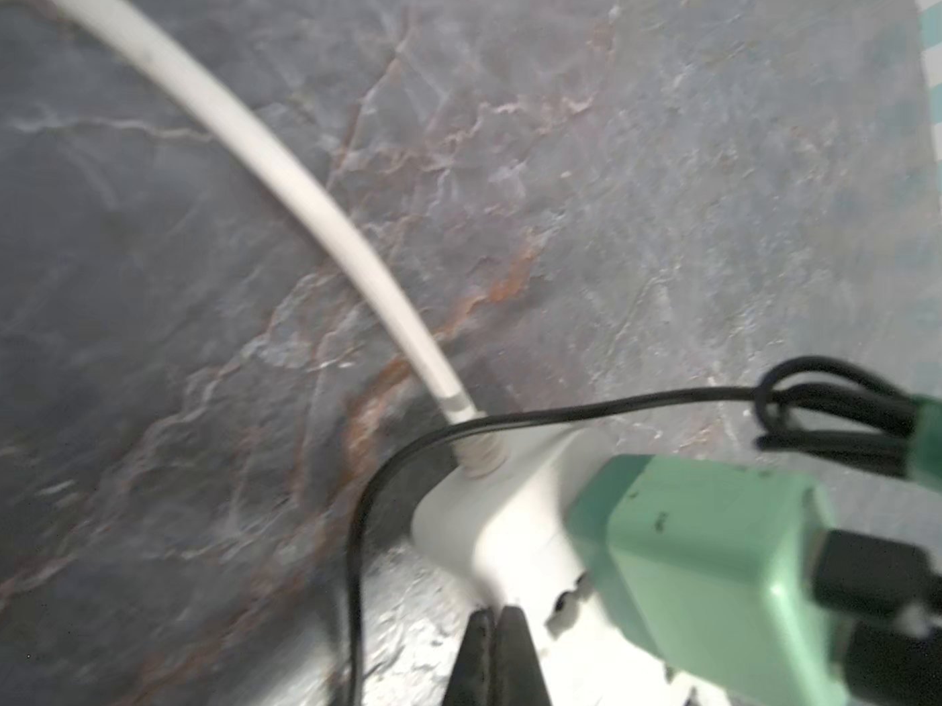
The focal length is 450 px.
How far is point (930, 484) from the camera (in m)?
0.08
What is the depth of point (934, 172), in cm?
36.1
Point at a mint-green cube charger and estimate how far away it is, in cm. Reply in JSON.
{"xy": [695, 538], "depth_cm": 7.9}
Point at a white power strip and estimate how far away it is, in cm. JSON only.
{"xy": [489, 524], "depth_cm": 9.6}
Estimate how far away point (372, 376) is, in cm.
11.2
